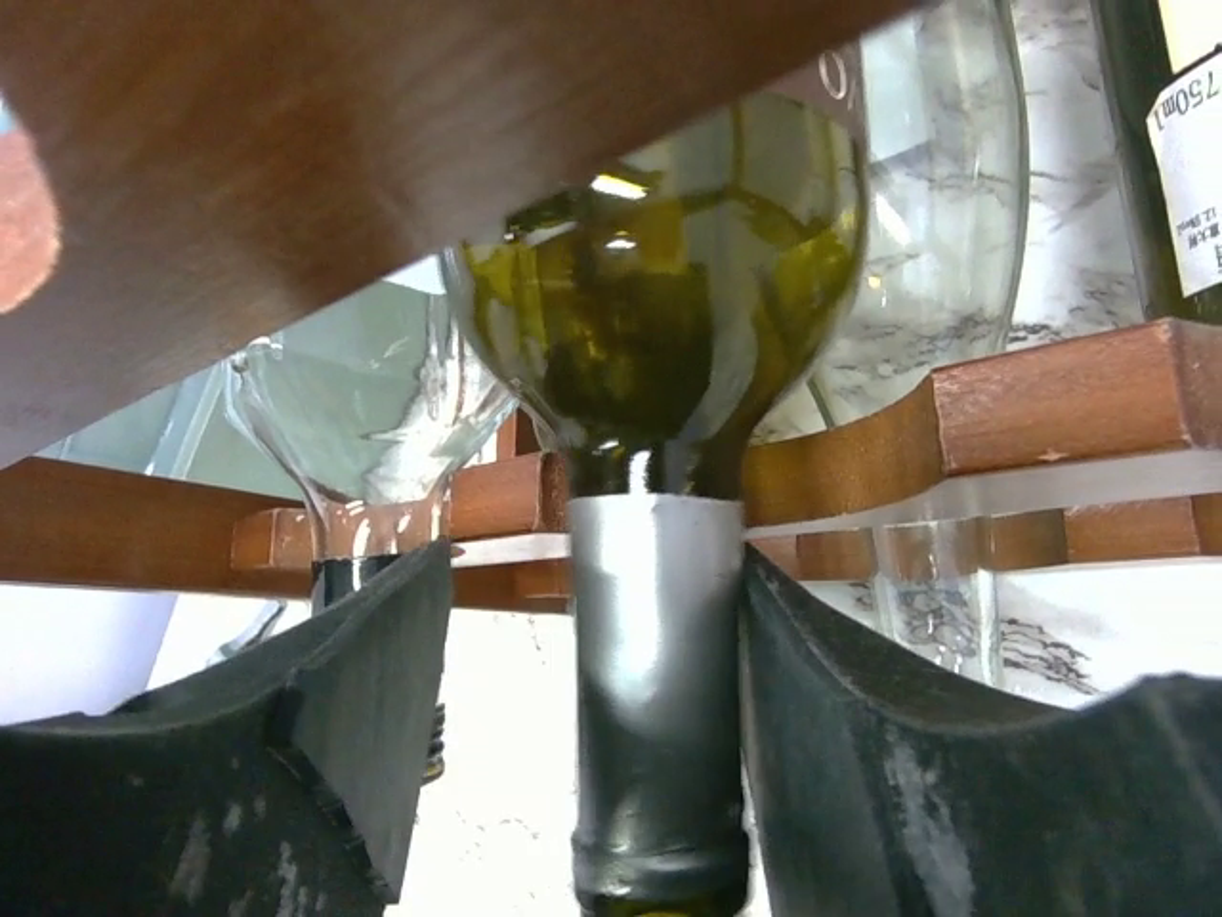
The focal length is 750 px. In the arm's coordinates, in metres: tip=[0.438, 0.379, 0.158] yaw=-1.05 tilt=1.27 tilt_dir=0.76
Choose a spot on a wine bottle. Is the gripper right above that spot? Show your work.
Wine bottle: at (1159, 56)
Going straight down, the gripper lands at: (587, 562)
Error right in the image ≈ 0.112 m
Error up in the image ≈ 0.105 m
Image right, in the arm's axes = (cos(yaw), sin(yaw)) = (cos(-1.05), sin(-1.05)) = (0.498, -0.867)
Image up, in the arm's axes = (-sin(yaw), cos(yaw)) = (0.867, 0.498)
Move = error right × image right + error up × image up = 0.112 × (0.498, -0.867) + 0.105 × (0.867, 0.498) = (0.147, -0.045) m
Goal = tip + move = (0.438, 0.379) + (0.147, -0.045) = (0.585, 0.334) m
Length of the move = √(0.147² + (-0.045)²) = 0.154 m
Lined up (within 0.02 m)? 0.154 ≥ 0.02, so no
